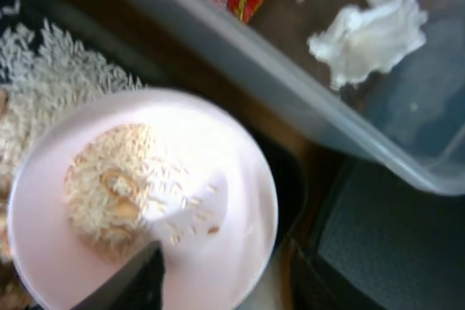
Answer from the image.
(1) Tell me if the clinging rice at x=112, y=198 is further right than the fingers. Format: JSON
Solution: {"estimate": false}
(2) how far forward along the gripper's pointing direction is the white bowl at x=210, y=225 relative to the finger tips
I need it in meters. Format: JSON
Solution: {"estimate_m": 0.054}
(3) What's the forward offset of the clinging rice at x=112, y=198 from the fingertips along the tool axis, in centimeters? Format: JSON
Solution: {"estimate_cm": 5.8}
